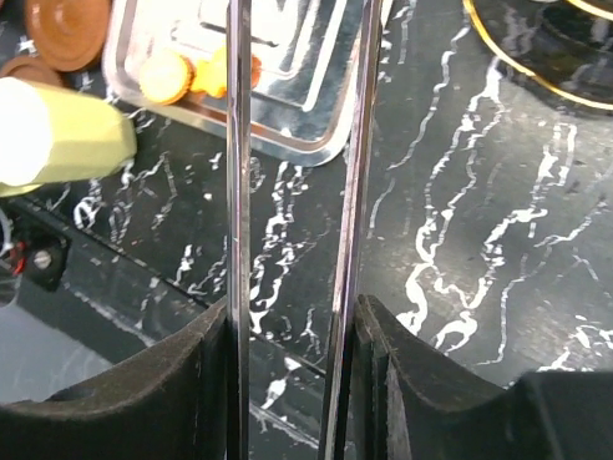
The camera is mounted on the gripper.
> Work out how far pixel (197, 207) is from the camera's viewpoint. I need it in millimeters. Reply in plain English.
Pixel (197, 207) appears at a camera distance of 472 mm.
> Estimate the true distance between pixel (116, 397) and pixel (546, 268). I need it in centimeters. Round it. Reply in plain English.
The distance separating pixel (116, 397) and pixel (546, 268) is roughly 36 cm.
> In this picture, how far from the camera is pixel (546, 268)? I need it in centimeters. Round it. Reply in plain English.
Measured from the camera, pixel (546, 268) is 36 cm away.
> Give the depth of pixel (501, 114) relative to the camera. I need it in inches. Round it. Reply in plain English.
The range from the camera to pixel (501, 114) is 14 in.
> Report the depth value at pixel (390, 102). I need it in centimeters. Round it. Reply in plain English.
Pixel (390, 102) lies at roughly 39 cm from the camera.
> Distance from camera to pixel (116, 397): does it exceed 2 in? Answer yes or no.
Yes
